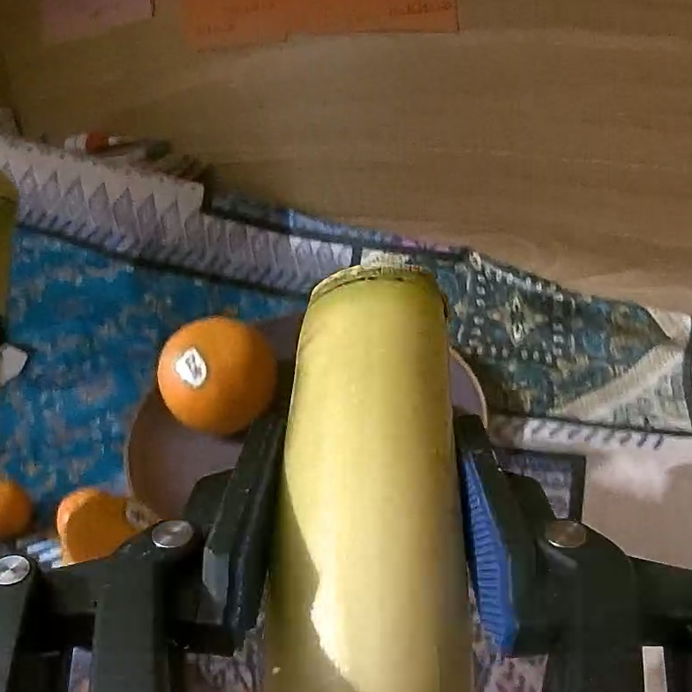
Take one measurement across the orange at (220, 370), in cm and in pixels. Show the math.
Real size ≈ 6.5 cm
Opposite edges: (174, 417), (259, 332)
Size in pixels = sqrt((259 - 174)^2 + (417 - 332)^2) = 120 px
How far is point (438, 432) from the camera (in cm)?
9.9
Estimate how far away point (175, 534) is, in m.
0.07
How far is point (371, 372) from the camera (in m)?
0.10
